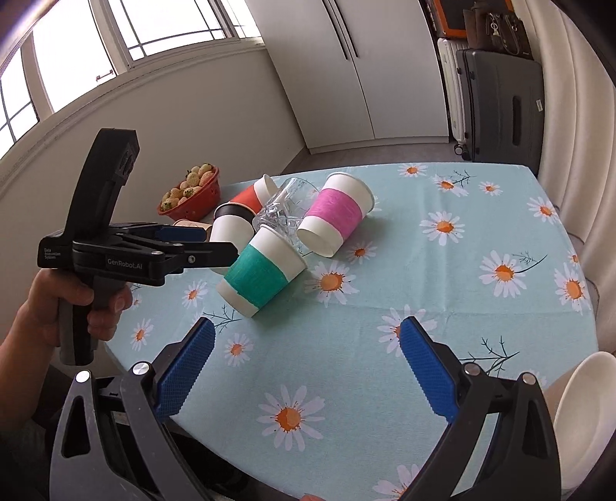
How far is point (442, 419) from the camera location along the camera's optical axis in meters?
0.131

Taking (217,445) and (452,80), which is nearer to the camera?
(217,445)

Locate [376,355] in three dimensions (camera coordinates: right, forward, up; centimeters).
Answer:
(6.5, 19.4, -8.9)

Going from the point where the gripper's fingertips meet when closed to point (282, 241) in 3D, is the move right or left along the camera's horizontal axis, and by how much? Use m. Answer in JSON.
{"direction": "left", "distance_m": 0.025}

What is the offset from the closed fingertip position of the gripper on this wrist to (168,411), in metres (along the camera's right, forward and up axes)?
(-0.049, -0.070, -0.018)

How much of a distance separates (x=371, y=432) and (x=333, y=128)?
1.643 metres

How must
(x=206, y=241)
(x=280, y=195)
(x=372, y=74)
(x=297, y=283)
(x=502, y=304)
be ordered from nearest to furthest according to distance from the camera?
(x=502, y=304), (x=297, y=283), (x=280, y=195), (x=206, y=241), (x=372, y=74)

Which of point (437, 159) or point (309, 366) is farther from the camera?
point (437, 159)

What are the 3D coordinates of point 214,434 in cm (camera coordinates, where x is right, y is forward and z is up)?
(-9.3, 17.9, -18.4)

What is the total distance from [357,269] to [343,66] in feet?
4.629

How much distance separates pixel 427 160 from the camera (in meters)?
1.132

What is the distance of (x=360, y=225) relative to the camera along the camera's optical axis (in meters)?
0.319

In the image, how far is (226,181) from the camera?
1046 millimetres

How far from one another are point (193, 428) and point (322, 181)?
44.4cm

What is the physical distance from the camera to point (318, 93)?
1.263 m

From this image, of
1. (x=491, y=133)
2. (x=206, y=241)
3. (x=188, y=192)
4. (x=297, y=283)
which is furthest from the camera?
(x=491, y=133)

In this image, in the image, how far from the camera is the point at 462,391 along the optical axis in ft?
0.190

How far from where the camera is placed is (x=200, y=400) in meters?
0.212

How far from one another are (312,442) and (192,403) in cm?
14.8

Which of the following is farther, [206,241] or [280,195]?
[206,241]

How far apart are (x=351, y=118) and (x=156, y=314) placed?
4.973ft

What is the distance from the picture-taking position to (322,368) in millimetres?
203

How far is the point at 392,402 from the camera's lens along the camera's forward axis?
0.159 m

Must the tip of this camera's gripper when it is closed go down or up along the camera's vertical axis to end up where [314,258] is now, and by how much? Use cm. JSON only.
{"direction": "up", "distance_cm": 3.4}

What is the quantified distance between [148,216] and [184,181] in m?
0.310

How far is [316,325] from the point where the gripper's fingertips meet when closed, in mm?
116

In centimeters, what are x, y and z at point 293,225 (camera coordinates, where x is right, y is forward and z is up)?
(-1.4, 30.2, 4.0)
